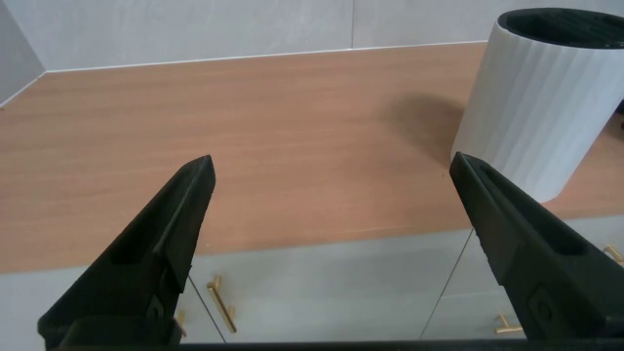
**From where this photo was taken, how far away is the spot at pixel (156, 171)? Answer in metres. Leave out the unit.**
0.482

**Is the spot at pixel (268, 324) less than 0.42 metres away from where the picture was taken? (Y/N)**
N

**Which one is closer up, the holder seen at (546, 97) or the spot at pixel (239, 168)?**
holder seen at (546, 97)

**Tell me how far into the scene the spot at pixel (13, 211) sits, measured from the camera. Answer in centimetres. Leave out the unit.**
42.7

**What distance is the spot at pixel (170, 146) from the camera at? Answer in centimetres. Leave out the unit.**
52.8

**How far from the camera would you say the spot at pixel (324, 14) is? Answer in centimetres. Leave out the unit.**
76.2

